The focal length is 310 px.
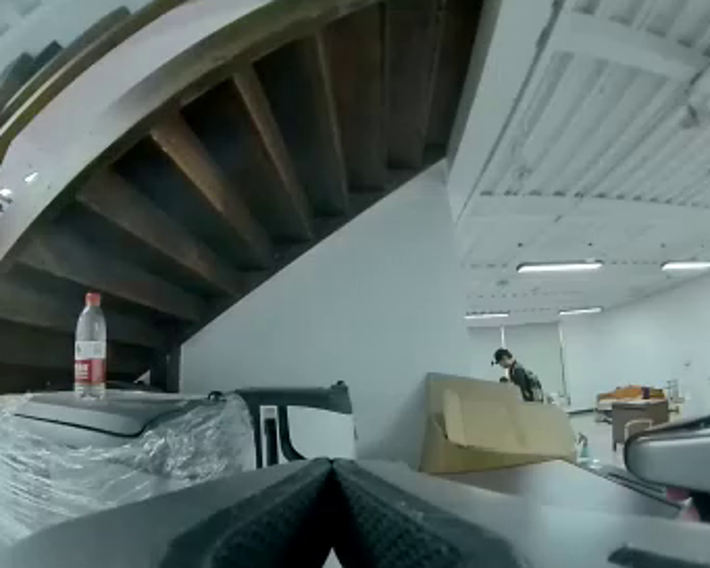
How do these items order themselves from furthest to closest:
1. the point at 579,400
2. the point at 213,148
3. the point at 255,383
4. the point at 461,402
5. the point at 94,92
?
the point at 579,400 → the point at 255,383 → the point at 461,402 → the point at 213,148 → the point at 94,92

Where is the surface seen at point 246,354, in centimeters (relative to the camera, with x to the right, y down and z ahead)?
(-62.4, 40.8, 171.6)

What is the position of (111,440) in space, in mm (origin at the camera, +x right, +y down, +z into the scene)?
(-387, 247, 380)

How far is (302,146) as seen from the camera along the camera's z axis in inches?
50.46

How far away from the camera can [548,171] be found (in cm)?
232.8

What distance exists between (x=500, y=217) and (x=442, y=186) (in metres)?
1.266

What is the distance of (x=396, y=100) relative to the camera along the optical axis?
55.63 inches

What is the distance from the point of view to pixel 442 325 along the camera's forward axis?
1814 mm

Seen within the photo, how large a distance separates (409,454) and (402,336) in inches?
26.94

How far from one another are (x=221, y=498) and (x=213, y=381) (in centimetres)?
187.1

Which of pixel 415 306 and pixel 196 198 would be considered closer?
pixel 196 198

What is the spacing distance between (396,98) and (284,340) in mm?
1390

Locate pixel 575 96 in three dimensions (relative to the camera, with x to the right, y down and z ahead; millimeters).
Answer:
(1343, -1143, 1584)

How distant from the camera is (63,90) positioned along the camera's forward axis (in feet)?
2.286

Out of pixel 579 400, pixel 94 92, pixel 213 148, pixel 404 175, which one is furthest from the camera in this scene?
pixel 579 400

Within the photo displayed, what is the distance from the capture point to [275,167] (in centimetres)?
115.9

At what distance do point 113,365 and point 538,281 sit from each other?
503.7 centimetres

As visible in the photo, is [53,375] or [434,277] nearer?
[53,375]

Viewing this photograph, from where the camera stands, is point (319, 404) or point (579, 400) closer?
point (319, 404)

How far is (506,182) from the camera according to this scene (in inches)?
98.26

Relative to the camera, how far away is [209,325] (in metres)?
1.743

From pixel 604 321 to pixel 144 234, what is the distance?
271.80 inches

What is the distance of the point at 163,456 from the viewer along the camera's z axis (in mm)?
403
